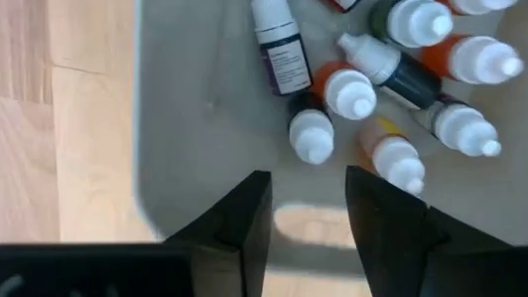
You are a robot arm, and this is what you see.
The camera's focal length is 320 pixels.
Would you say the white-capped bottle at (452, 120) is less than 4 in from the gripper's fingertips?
Yes

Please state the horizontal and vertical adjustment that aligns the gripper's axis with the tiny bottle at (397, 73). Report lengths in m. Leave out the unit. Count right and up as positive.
[0.037, 0.030]

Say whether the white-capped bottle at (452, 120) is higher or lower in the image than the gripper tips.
Higher

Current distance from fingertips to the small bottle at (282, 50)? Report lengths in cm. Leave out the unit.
5.0

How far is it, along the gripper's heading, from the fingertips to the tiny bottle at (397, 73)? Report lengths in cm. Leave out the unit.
3.1

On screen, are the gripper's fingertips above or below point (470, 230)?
Above

